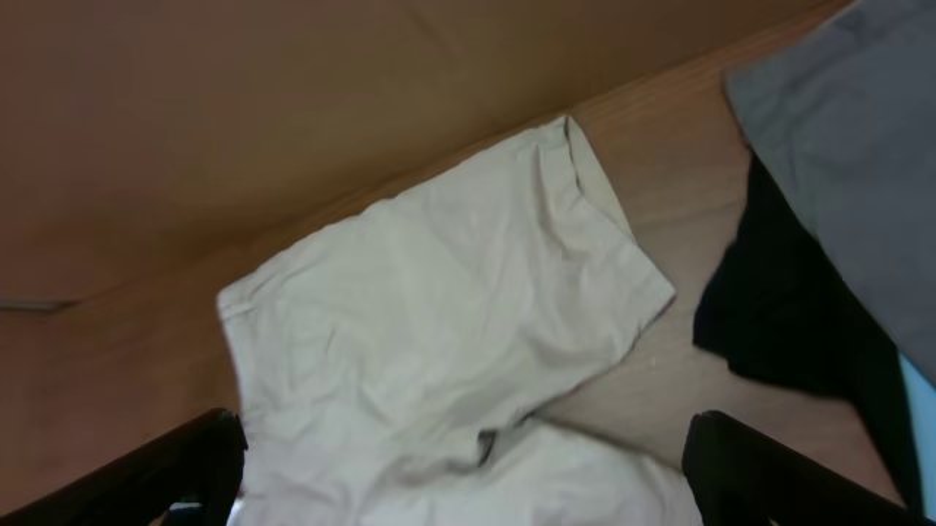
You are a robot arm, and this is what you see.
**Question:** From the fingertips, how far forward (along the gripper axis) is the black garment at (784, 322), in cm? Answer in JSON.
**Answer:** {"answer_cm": 26.5}

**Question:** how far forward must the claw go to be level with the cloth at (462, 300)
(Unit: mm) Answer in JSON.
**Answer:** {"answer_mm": 399}

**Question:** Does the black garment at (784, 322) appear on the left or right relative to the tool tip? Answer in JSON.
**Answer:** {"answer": "right"}

